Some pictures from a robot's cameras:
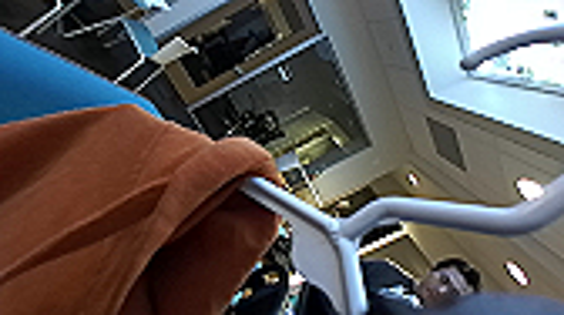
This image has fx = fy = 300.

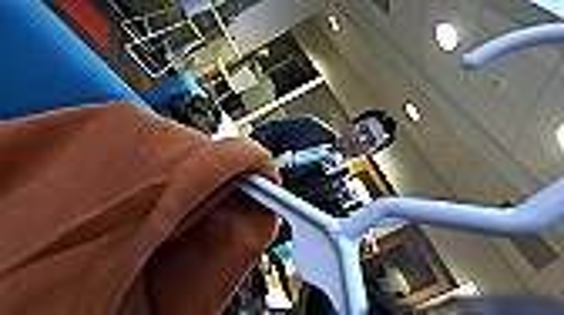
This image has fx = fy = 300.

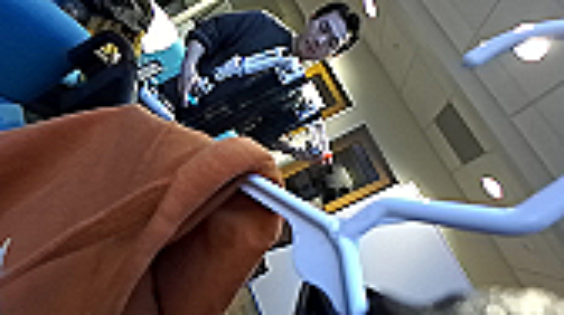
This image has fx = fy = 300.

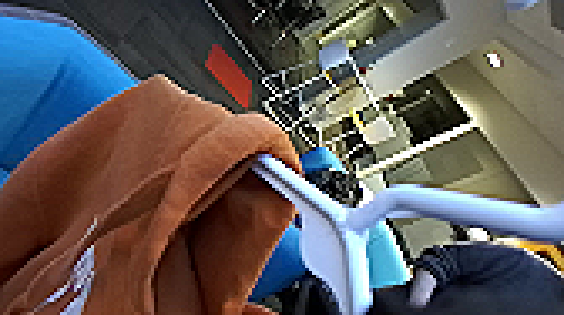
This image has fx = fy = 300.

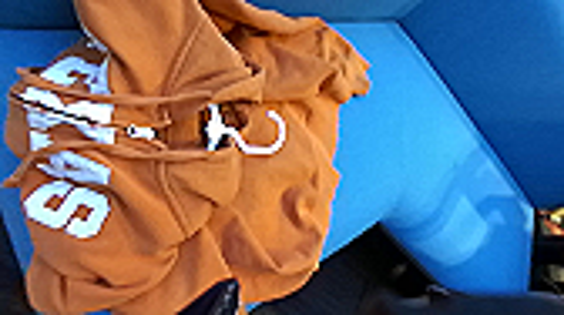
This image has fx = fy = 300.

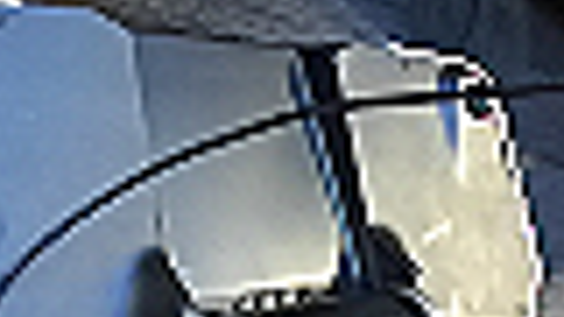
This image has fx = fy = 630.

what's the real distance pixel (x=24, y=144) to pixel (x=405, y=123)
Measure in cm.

36 cm or so.

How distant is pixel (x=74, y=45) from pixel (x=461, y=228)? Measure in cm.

Straight line: 40 cm.

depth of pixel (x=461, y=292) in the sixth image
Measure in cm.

About 61 cm from the camera.

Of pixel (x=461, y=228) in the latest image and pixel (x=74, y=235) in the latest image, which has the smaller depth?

I'd say pixel (x=74, y=235) in the latest image.

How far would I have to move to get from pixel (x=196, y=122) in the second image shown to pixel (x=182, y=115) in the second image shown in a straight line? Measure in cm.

Around 9 cm, point to point.

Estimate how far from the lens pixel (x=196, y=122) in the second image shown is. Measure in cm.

Pixel (x=196, y=122) in the second image shown sits about 187 cm away.

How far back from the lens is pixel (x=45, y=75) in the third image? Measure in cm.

Pixel (x=45, y=75) in the third image sits about 87 cm away.

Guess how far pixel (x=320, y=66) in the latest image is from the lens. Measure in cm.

64 cm.

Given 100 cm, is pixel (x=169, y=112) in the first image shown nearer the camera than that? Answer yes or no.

No.

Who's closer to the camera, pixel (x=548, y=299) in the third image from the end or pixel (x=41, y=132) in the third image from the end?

Pixel (x=41, y=132) in the third image from the end is closest.

